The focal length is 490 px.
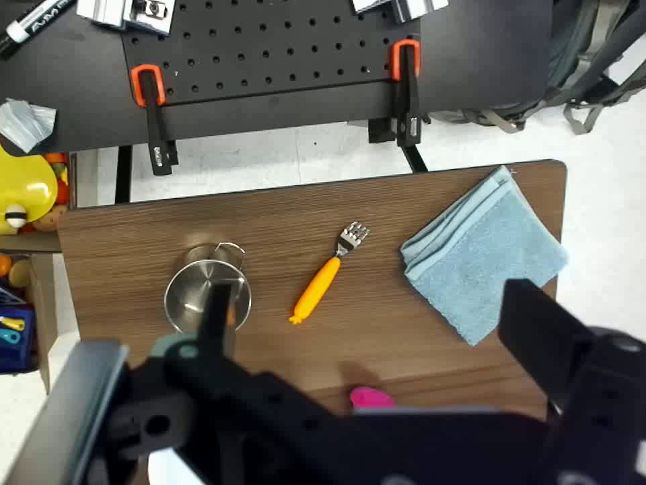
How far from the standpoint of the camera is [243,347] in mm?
638

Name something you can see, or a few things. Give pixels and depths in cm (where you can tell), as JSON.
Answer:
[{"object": "steel pot", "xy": [188, 290], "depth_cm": 59.6}, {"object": "pink toy vegetable", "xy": [371, 398]}, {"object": "folded light-blue towel", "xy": [476, 259], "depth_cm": 63.3}, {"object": "orange handle", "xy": [317, 290], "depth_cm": 61.9}, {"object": "black perforated bench", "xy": [271, 54], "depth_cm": 50.8}]

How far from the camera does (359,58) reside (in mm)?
524

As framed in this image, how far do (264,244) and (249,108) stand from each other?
0.545 ft

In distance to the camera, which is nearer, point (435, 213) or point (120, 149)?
point (435, 213)

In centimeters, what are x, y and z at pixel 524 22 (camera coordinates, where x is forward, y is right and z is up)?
(55.8, 21.8, 24.0)

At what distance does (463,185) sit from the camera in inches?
24.73

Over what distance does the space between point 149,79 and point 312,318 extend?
13.70 inches

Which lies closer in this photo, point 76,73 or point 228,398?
point 228,398

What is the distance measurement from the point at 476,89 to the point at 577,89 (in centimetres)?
63.3

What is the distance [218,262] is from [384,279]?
0.219 metres

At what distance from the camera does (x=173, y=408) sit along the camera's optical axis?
9.9 centimetres

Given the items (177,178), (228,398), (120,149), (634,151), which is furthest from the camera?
(634,151)

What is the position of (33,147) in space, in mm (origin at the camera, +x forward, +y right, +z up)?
(501, -305, 101)

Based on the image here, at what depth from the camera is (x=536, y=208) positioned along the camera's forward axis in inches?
25.31

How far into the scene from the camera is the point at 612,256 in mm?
1587

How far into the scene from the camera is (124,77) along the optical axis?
19.57 inches

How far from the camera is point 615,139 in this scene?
57.96 inches
